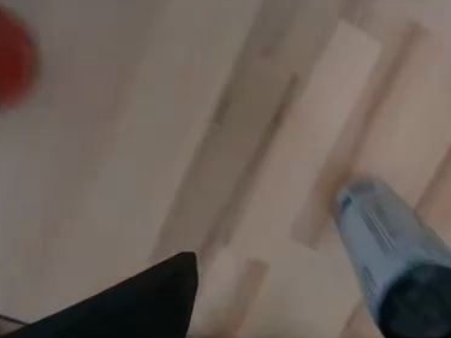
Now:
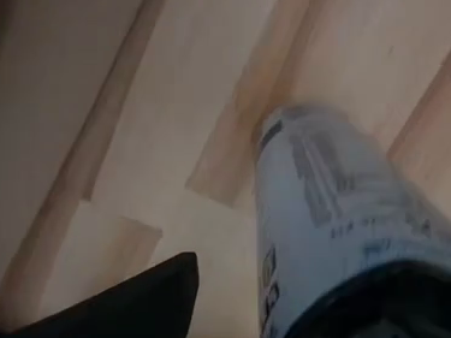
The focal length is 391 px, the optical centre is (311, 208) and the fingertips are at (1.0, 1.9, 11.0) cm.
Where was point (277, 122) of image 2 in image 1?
[347, 197]
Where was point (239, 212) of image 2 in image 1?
[320, 252]
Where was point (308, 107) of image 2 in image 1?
[365, 185]
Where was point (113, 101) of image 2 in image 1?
[247, 186]
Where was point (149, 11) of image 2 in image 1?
[269, 135]
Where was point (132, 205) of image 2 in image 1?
[253, 249]
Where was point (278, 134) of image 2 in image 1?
[350, 205]
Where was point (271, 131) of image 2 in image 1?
[345, 202]
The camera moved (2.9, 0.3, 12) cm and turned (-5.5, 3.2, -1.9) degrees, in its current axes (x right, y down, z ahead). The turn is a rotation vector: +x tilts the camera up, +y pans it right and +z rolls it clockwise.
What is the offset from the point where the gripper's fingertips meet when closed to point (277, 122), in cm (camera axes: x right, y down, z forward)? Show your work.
Same point in image 1: (347, 197)
Lens distortion: small
Without the rotation = (347, 197) rotated by (5.5, -3.2, 1.9) degrees = (326, 160)
Shift in x = 326 − 277 = 49 px
Pixels from centre = 326 − 311 = 15 px
Depth = (focal length × move right − pixels from centre × move ahead) ÷ shift = (391 × 2.9 − 15 × 12) ÷ 49 = (1133.9 − 180) ÷ 49 = 953.9 ÷ 49 = 19.5 cm
Right of the camera = (x − centre x) × depth ÷ focal length = (277 − 311) × 19.5 ÷ 391 = -1.7 cm
Down from the camera = (y − centre y) × depth ÷ focal length = (122 − 208) × 19.5 ÷ 391 = -4.3 cm
Offset = (right, down, depth) − fingertips = (-1.7, -4.3, 19.5) − (1.0, 1.9, 11.0) = (-2.7, -6.2, 8.5) cm
Between the fingers? no
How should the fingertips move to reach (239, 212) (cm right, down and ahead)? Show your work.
Same point in image 1: (320, 252)
Lens distortion: small
Without the rotation = (320, 252) rotated by (5.5, -3.2, 1.9) degrees = (297, 214)
Shift in x = 297 − 239 = 58 px
Pixels from centre = 297 − 311 = -14 px
Depth = (focal length × move right − pixels from centre × move ahead) ÷ shift = (391 × 2.9 − (-14) × 12) ÷ 58 = (1133.9 − (-168)) ÷ 58 = 1301.9 ÷ 58 = 22.4 cm
Right of the camera = (x − centre x) × depth ÷ focal length = (239 − 311) × 22.4 ÷ 391 = -4.1 cm
Down from the camera = (y − centre y) × depth ÷ focal length = (212 − 208) × 22.4 ÷ 391 = 0.2 cm
Offset = (right, down, depth) − fingertips = (-4.1, 0.2, 22.4) − (1.0, 1.9, 11.0) = (-5.1, -1.7, 11.4) cm
Between the fingers? no
